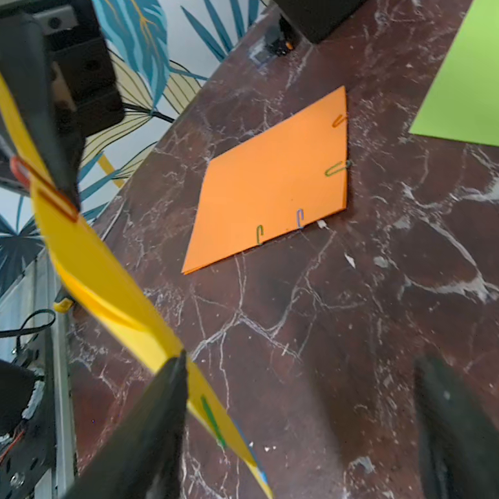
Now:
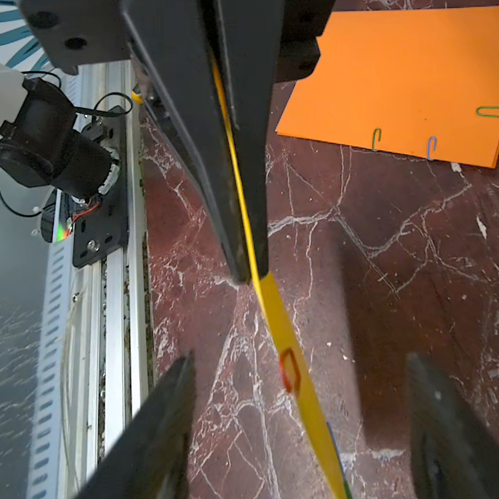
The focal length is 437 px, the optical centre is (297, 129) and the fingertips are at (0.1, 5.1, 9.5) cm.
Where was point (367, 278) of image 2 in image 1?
[273, 358]
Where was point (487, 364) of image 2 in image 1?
[380, 376]
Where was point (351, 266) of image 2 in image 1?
[258, 355]
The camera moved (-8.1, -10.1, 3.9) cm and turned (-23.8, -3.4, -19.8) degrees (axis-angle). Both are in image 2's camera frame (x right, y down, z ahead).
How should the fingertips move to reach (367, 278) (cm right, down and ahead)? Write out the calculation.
Match in image 1: (273, 358)
Lens distortion: small
Without the rotation = (273, 358) rotated by (23.8, 3.4, 19.8) degrees = (262, 147)
Disparity in y = 147 - 278 = -131 px
Pixels from centre = 147 - 129 = 18 px
Depth = (focal length * move down - pixels from centre * move ahead) / disparity = (437 * (-10.1) - 18 * 3.9) / (-131) = (-4413.7 - 70.2) / (-131) = -4483.9 / (-131) = 34.2 cm
Right of the camera: about 5.5 cm
Down from the camera: about 10.9 cm
From the fingertips = (right, down, depth) - fingertips = (5.5, 10.9, 34.2) - (0.1, 5.1, 9.5) = (5.4, 5.8, 24.7) cm
Between the fingers? no
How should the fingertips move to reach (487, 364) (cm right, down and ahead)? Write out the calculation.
Match in image 1: (380, 376)
Lens distortion: small
Without the rotation = (380, 376) rotated by (23.8, 3.4, 19.8) degrees = (345, 192)
Disparity in y = 192 - 364 = -172 px
Pixels from centre = 192 - 129 = 63 px
Depth = (focal length * move down - pixels from centre * move ahead) / disparity = (437 * (-10.1) - 63 * 3.9) / (-172) = (-4413.7 - 245.7) / (-172) = -4659.4 / (-172) = 27.1 cm
Right of the camera: about 11.8 cm
Down from the camera: about 13.7 cm
From the fingertips = (right, down, depth) - fingertips = (11.8, 13.7, 27.1) - (0.1, 5.1, 9.5) = (11.7, 8.6, 17.6) cm
Between the fingers? no
